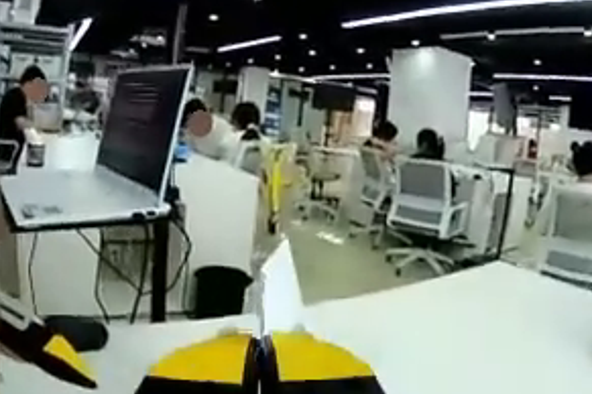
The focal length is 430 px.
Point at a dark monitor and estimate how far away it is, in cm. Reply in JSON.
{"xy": [145, 110], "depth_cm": 80.4}
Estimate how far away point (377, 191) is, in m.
3.621
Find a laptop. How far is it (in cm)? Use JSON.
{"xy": [123, 187], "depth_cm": 78.6}
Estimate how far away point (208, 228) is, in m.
2.173
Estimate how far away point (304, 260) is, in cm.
344.0
